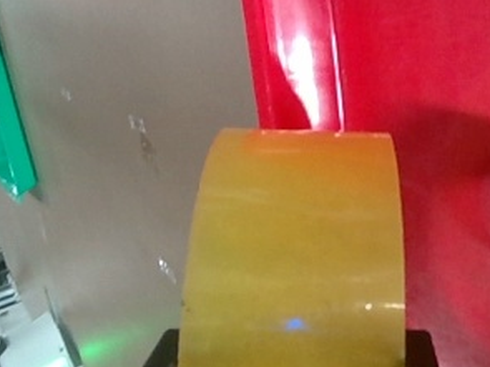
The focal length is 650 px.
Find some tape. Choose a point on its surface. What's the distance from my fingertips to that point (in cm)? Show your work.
Where the fingertips would meet: at (300, 366), depth ~ 16.4 cm
Tape: at (289, 294), depth ~ 14.2 cm
Ahead = object depth - fingertip depth = 14.2 - 16.4 = -2.2 cm
Right of the fingertips ~ -0.1 cm
Down from the fingertips ~ -2.4 cm
Distance = sqrt(ahead**2 + right**2 + down**2) = sqrt((-2.2)**2 + (-0.1)**2 + (-2.4)**2) = 3.3 cm
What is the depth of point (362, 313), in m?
0.14
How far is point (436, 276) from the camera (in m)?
0.25
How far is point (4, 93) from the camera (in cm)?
91.6
